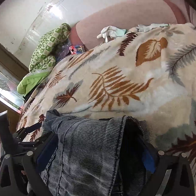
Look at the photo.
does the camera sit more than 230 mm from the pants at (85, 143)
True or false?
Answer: false
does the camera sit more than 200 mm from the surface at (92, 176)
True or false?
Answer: false
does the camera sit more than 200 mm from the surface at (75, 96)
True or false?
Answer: true
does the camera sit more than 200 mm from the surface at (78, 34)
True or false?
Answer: true
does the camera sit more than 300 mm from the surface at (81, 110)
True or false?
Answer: false
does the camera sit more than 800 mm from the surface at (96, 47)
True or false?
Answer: false
